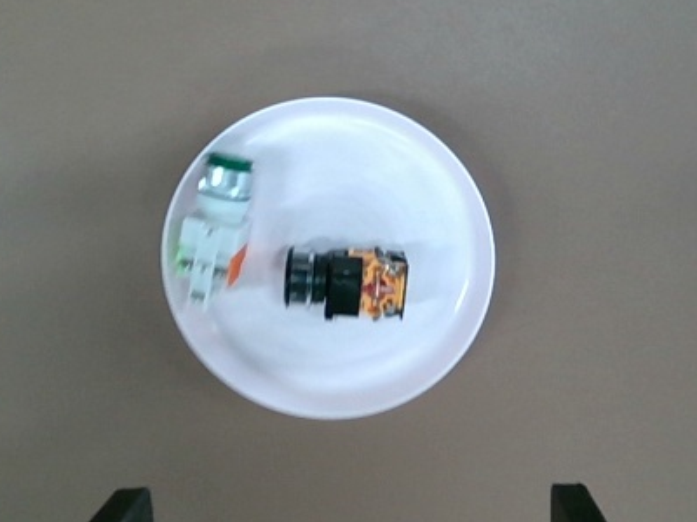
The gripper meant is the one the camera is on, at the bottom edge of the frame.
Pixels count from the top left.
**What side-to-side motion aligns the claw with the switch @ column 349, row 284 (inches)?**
Should be 0.5 in left.

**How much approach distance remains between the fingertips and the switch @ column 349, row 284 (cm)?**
Approx. 20.9 cm.

